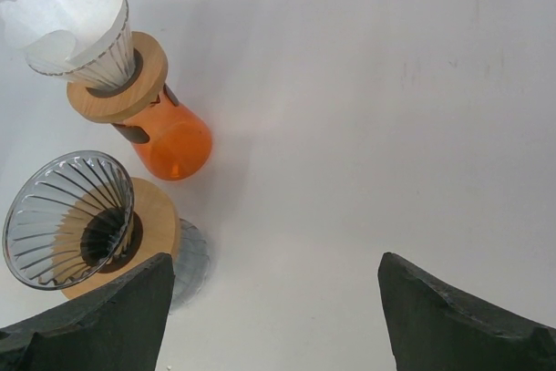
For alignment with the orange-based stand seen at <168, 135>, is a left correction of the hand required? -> yes
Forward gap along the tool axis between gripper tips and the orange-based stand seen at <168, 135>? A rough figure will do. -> 25 centimetres more.
